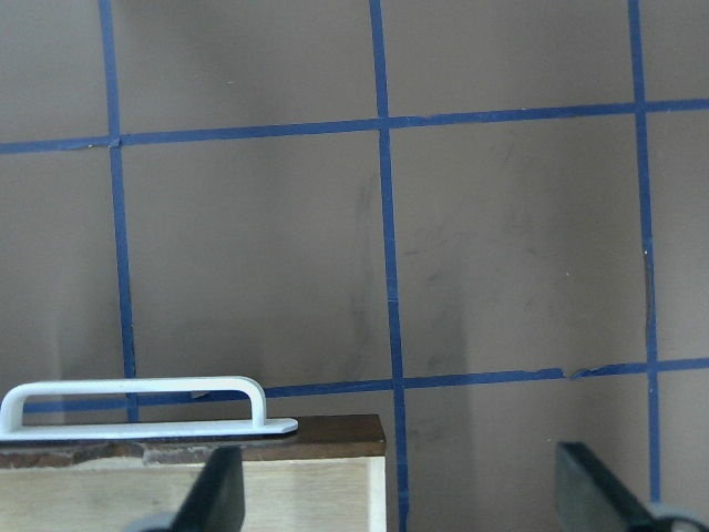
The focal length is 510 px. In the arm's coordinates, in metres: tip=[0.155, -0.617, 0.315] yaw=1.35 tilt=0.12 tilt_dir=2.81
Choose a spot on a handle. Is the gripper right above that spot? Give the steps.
Handle: at (13, 429)
Where the gripper would land: (367, 338)
Offset right in the image ≈ -0.231 m
Offset up in the image ≈ -0.036 m
Image right, in the arm's axes = (cos(yaw), sin(yaw)) = (cos(1.35), sin(1.35)) = (0.219, 0.976)
Image up, in the arm's axes = (-sin(yaw), cos(yaw)) = (-0.976, 0.219)
Move = offset right × image right + offset up × image up = -0.231 × (0.219, 0.976) + (-0.036) × (-0.976, 0.219) = (-0.015, -0.233) m
New position = tip + move = (0.155, -0.617) + (-0.015, -0.233) = (0.140, -0.850) m
Length of the move = √((-0.015)² + (-0.233)²) = 0.233 m
Lined up (within 0.02 m)? 0.233 ≥ 0.02, so no
